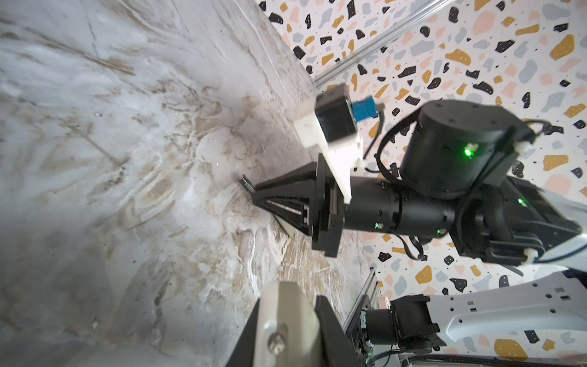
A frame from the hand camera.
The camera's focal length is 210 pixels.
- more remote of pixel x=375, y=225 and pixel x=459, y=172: pixel x=375, y=225
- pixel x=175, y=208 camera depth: 6.8 in
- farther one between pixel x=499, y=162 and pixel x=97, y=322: pixel x=499, y=162
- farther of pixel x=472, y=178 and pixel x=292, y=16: pixel x=292, y=16
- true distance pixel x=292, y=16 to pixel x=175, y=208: 26.3 in
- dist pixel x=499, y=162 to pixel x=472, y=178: 0.8 in
